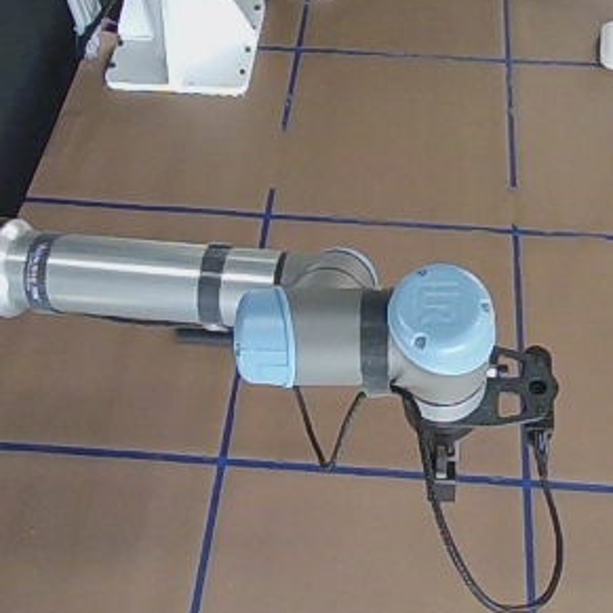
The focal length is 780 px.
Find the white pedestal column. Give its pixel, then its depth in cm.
(182, 28), 138.1 cm
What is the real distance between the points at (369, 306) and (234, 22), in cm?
99.2
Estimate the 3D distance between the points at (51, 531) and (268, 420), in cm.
29.9
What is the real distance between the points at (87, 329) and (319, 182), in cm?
43.0
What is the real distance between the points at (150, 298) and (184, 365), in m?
0.412
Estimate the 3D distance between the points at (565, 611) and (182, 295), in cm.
59.8
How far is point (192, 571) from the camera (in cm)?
94.5
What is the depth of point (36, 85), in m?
1.515
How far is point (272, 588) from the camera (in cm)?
93.4
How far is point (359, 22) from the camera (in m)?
1.529
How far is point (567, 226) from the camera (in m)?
1.244
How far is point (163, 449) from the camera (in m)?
1.032
